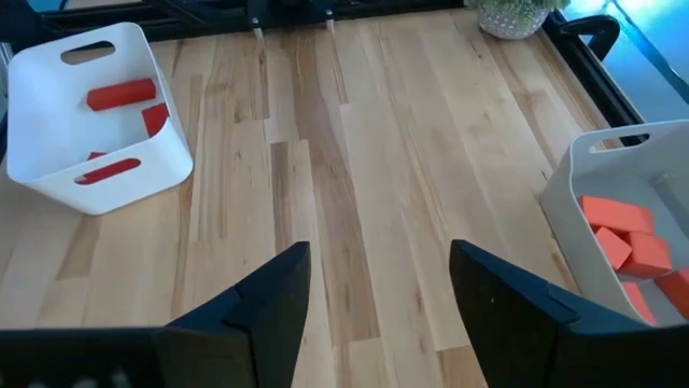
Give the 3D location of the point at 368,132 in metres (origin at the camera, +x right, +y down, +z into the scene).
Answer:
(0.021, -0.077, 0.423)

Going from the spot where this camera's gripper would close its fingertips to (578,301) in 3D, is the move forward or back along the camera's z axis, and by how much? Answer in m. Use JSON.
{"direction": "back", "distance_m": 0.042}

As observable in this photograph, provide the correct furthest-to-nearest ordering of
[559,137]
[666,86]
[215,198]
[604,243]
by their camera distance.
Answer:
[666,86], [559,137], [215,198], [604,243]

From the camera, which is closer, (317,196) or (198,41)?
(317,196)

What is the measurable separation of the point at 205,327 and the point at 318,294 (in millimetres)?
280

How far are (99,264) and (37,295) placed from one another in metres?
0.057

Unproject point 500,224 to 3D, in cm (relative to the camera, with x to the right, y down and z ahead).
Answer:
(15.5, 3.0, 36.3)

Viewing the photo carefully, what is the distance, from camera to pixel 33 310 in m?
0.322

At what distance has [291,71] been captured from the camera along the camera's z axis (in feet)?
1.567

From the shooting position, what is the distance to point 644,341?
44mm

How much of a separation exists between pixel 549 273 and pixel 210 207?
351 millimetres

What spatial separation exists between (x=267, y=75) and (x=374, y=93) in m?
0.148

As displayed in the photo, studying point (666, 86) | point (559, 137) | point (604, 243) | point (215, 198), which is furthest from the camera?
point (666, 86)

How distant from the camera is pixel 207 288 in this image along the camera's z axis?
1.089 feet

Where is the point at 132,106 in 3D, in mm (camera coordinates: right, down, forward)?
(-278, -114, 441)

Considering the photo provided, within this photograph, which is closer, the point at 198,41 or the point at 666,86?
the point at 198,41

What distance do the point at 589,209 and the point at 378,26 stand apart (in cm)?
38.0

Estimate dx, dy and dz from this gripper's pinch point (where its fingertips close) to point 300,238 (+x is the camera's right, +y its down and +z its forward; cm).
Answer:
(-6.2, 2.5, 24.7)

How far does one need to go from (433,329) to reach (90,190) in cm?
34.6

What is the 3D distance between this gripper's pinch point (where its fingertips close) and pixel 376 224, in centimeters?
25.5

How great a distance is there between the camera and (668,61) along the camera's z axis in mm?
1435

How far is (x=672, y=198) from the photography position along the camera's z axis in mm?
363

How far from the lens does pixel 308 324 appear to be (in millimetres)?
315

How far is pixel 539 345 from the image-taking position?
0.209ft

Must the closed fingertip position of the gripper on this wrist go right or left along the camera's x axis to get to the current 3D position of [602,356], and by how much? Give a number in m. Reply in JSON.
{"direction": "right", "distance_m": 0.026}

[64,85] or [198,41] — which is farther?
[198,41]

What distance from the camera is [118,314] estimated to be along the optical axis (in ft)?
1.050
